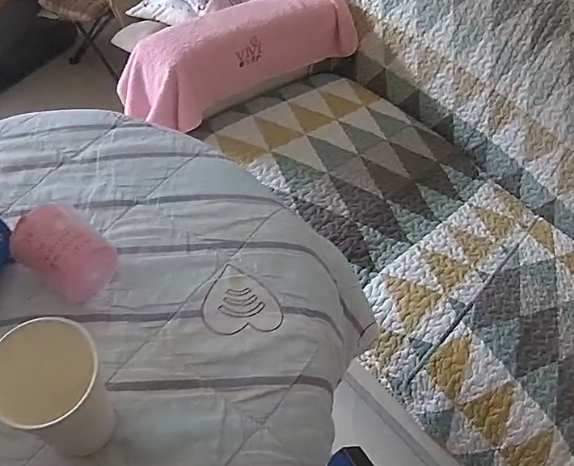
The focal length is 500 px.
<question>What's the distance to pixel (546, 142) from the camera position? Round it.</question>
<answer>Looks like 103 cm.</answer>
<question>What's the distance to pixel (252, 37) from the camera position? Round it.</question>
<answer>Looks like 106 cm.</answer>
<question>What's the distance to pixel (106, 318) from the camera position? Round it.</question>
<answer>Looks like 37 cm.</answer>
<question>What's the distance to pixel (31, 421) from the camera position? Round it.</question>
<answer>Looks like 24 cm.</answer>
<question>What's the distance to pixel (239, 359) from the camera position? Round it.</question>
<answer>Looks like 36 cm.</answer>
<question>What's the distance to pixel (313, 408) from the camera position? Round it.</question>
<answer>Looks like 35 cm.</answer>
